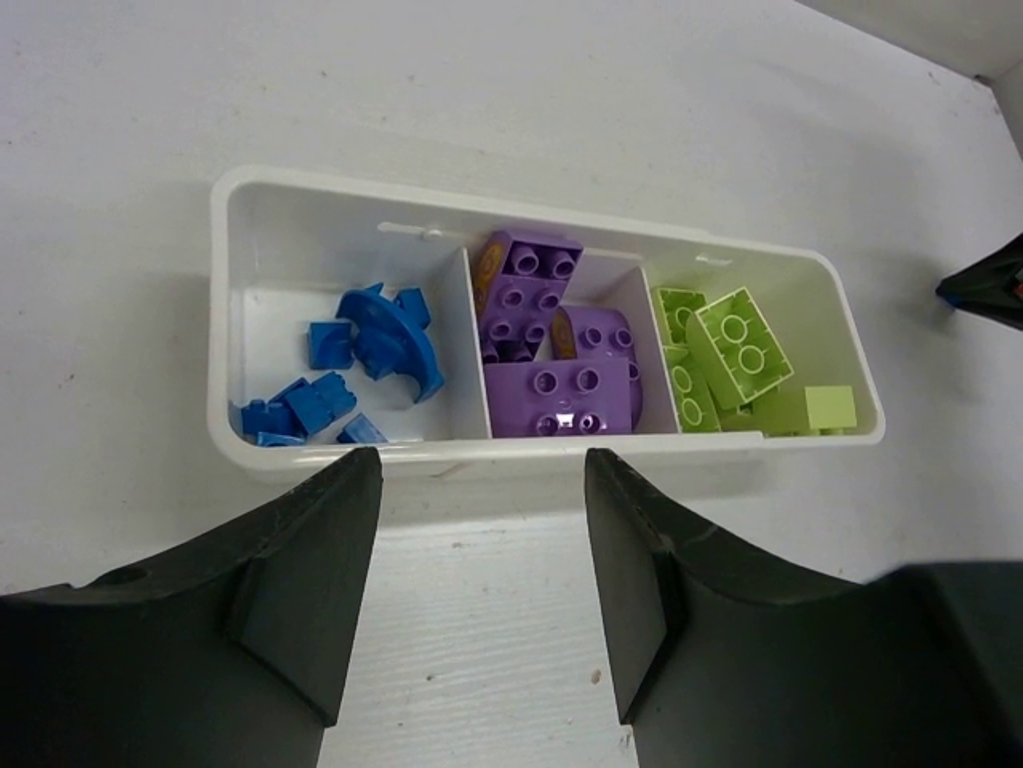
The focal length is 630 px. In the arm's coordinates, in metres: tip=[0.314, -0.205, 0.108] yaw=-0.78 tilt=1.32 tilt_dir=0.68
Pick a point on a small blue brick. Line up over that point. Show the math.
Small blue brick: pixel (360, 431)
Going straight down, the gripper lands at: (387, 536)
Offset right in the image ≈ -0.018 m
Offset up in the image ≈ 0.033 m
Image right, in the arm's axes = (cos(yaw), sin(yaw)) = (cos(-0.78), sin(-0.78)) = (0.711, -0.703)
Image up, in the arm's axes = (-sin(yaw), cos(yaw)) = (0.703, 0.711)
Move = offset right × image right + offset up × image up = -0.018 × (0.711, -0.703) + 0.033 × (0.703, 0.711) = (0.010, 0.036) m
Target = tip + move = (0.314, -0.205) + (0.010, 0.036) = (0.324, -0.169) m
Length of the move = √(0.010² + 0.036²) = 0.037 m
Already lined up (within 0.02 m)? 0.037 ≥ 0.02, so no
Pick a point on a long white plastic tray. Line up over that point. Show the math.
Long white plastic tray: pixel (299, 239)
Going straight down, the gripper lands at: (387, 536)
Offset right in the image ≈ -0.050 m
Offset up in the image ≈ 0.094 m
Image right, in the arm's axes = (cos(yaw), sin(yaw)) = (cos(-0.78), sin(-0.78)) = (0.711, -0.703)
Image up, in the arm's axes = (-sin(yaw), cos(yaw)) = (0.703, 0.711)
Move = offset right × image right + offset up × image up = -0.050 × (0.711, -0.703) + 0.094 × (0.703, 0.711) = (0.031, 0.102) m
Target = tip + move = (0.314, -0.205) + (0.031, 0.102) = (0.345, -0.103) m
Length of the move = √(0.031² + 0.102²) = 0.107 m
Already lined up (within 0.02 m)? 0.107 ≥ 0.02, so no
